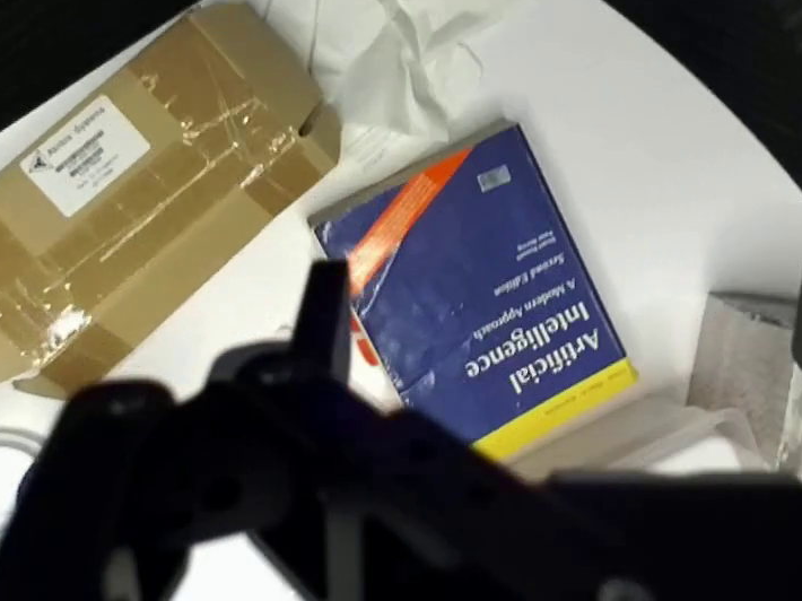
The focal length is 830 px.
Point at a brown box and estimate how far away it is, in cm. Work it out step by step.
Position in the image: (137, 206)
Edges: (55, 122), (197, 289)
Apparent size = √((197 − 55)² + (289 − 122)²) = 219 px
Actual size ≈ 15.1 cm
Distance = focal length × actual size / apparent size = 830 × 15.1 / 219 = 57.2 cm
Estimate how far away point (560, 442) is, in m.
0.704
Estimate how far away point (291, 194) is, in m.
0.611
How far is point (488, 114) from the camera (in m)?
0.678
